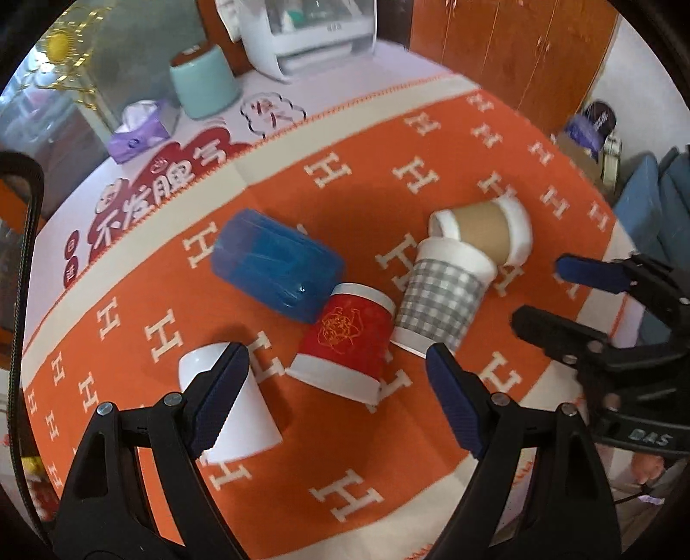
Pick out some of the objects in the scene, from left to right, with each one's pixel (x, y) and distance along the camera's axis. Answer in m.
- purple tissue box: [157, 123]; 0.346 m
- teal canister: [205, 84]; 0.336 m
- white paper cup: [249, 428]; 0.164 m
- blue plastic cup: [294, 274]; 0.208 m
- red paper cup: [343, 354]; 0.169 m
- orange tablecloth: [364, 178]; 0.310 m
- gray checkered paper cup: [450, 279]; 0.186 m
- brown paper cup: [500, 228]; 0.205 m
- white paper cup: [518, 246]; 0.203 m

